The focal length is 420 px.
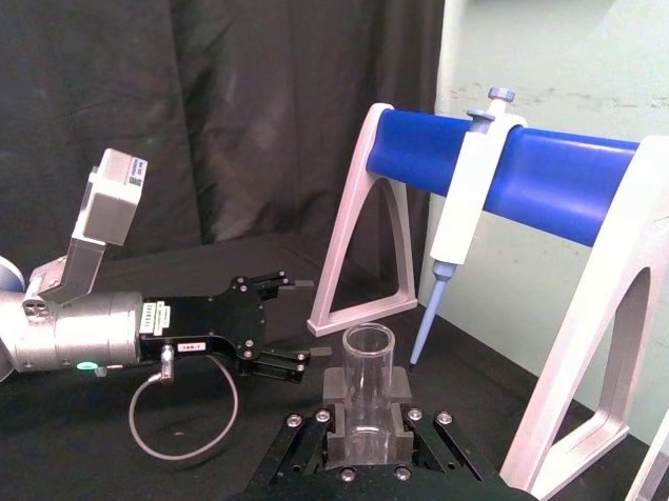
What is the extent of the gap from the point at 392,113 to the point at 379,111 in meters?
0.020

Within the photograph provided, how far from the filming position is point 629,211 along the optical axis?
9.62 inches

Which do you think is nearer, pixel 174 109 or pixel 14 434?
pixel 14 434

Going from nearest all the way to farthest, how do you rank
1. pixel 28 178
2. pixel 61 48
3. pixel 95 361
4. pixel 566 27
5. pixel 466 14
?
pixel 95 361 → pixel 61 48 → pixel 28 178 → pixel 566 27 → pixel 466 14

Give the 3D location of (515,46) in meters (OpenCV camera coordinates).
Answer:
(0.311, -0.351, 0.709)

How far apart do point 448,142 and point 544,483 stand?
291 millimetres

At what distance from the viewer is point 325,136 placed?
80.1cm

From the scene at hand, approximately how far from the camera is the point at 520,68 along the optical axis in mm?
709

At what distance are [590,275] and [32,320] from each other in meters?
0.368

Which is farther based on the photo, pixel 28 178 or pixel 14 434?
pixel 28 178

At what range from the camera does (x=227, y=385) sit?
0.425 metres

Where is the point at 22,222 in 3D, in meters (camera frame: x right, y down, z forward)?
(-0.467, -0.042, 0.614)

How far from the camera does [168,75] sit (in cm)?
63.4

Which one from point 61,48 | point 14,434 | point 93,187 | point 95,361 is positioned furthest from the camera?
point 61,48

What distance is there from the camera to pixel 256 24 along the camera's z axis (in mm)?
670

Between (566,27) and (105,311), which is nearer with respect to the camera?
(105,311)

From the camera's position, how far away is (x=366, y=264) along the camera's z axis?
0.963m

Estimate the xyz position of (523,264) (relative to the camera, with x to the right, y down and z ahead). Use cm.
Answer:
(35.3, 2.7, 77.6)

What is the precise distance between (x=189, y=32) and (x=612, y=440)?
73.5 cm

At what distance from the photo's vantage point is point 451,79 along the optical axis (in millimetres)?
824

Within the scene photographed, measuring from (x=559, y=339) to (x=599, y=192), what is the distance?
0.328ft

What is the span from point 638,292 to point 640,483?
0.423 ft

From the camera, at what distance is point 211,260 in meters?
0.706
